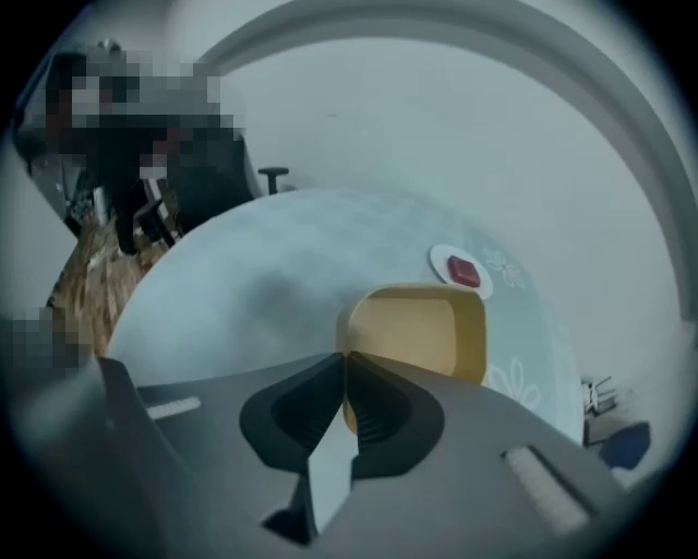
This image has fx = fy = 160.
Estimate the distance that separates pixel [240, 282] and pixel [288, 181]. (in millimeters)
I'd say 839 millimeters.
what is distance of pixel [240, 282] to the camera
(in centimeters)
About 22.5 centimeters.
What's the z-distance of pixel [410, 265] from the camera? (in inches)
The camera is 12.0 inches from pixel [410, 265].
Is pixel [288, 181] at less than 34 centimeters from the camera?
no
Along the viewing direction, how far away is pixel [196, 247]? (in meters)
I'd say 0.259 meters.
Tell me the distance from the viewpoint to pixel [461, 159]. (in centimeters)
Looks like 43.1 centimeters.
